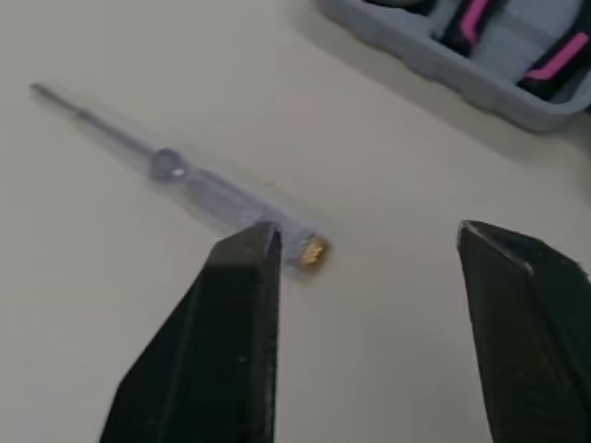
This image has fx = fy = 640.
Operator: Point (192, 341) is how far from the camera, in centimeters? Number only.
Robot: 6.9
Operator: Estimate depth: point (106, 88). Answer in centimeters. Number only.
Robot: 25.5
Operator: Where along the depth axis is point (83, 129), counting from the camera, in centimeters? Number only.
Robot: 25.0
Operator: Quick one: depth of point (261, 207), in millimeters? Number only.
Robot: 231
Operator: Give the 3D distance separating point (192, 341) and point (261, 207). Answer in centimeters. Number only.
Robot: 16.4
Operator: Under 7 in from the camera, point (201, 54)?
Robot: No.
